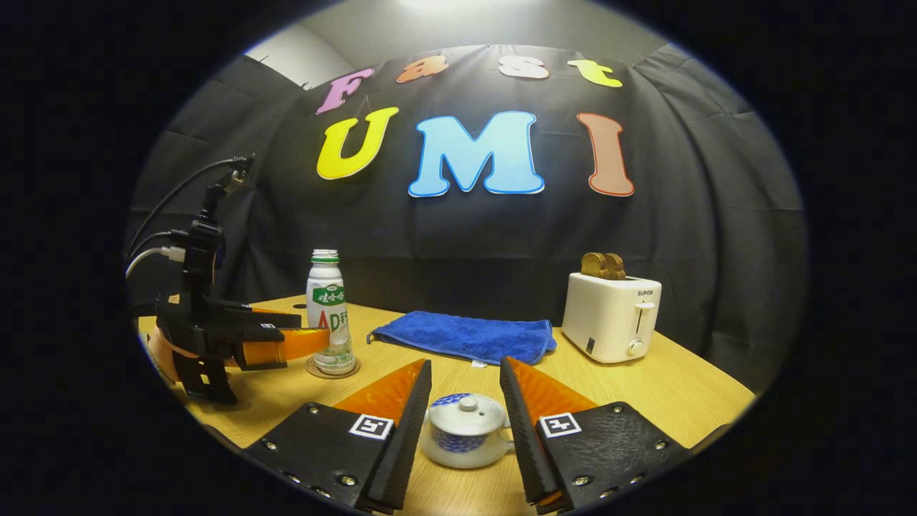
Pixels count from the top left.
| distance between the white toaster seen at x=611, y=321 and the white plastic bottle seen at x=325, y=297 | 40.6 cm |
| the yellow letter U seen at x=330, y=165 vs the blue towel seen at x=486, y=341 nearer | the blue towel |
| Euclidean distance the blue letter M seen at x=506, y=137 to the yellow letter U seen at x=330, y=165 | 58.7 cm |
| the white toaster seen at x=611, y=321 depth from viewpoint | 29.2 cm |
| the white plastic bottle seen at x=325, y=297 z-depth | 24.0 cm |
